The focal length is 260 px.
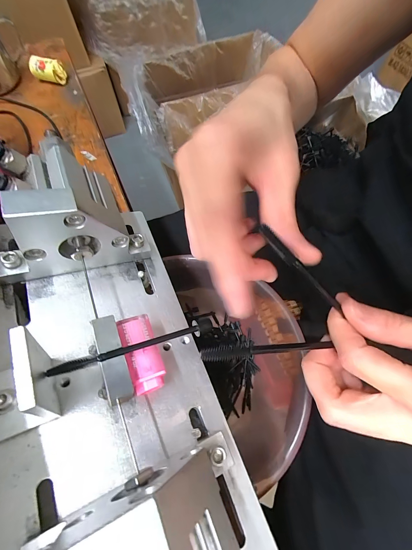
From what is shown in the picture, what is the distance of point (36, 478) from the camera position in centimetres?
13.7

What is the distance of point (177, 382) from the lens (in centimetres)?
18.3

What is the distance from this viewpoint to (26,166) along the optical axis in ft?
0.56

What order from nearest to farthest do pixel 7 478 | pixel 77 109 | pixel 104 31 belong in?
pixel 7 478, pixel 77 109, pixel 104 31

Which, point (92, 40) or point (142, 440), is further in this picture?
point (92, 40)

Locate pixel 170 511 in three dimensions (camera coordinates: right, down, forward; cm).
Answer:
(-1.4, 9.0, 9.8)

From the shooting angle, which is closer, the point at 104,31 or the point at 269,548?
the point at 269,548

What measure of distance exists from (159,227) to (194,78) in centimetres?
77.8

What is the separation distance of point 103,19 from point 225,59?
1.759 ft

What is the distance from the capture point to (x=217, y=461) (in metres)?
0.15

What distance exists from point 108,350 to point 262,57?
1125 mm

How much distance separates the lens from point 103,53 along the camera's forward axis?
110.6 cm

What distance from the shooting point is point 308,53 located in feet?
0.82

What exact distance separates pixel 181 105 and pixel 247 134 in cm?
77.5

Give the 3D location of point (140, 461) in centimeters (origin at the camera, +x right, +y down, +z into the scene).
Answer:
(-3.9, 11.1, 15.2)

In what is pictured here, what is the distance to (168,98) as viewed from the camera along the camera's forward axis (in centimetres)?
101.9

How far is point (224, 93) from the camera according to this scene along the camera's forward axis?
763mm

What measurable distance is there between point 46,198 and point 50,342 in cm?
9.3

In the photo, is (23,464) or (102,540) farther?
(23,464)

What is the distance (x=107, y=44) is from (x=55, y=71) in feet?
3.50

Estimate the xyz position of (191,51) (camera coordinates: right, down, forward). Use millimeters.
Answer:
(-50, -764, 875)

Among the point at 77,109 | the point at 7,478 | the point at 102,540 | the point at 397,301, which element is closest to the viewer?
the point at 102,540

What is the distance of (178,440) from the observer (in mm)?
165
